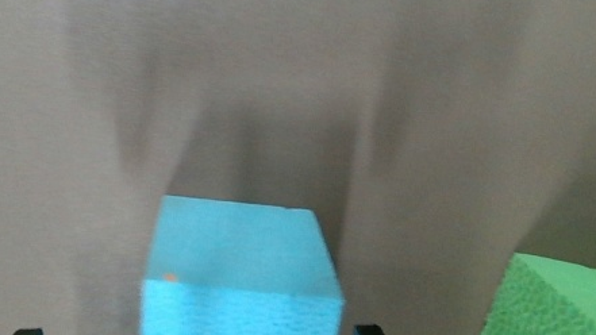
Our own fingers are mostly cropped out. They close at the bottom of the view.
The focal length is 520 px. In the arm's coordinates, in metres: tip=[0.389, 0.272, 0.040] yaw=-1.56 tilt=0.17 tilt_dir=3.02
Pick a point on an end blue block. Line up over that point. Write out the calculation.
End blue block: pixel (237, 305)
Where the gripper would land: (200, 334)
Offset right in the image ~ 0.012 m
Offset up in the image ~ 0.024 m
Image right, in the arm's axes = (cos(yaw), sin(yaw)) = (cos(-1.56), sin(-1.56)) = (0.011, -1.000)
Image up, in the arm's axes = (-sin(yaw), cos(yaw)) = (1.000, 0.011)
Move = offset right * image right + offset up * image up = 0.012 * (0.011, -1.000) + 0.024 * (1.000, 0.011) = (0.024, -0.012) m
New position = tip + move = (0.389, 0.272) + (0.024, -0.012) = (0.413, 0.260) m
Length of the move = sqrt(0.024**2 + (-0.012)**2) = 0.027 m
Already lined up (within 0.02 m)? 0.027 >= 0.02, so no
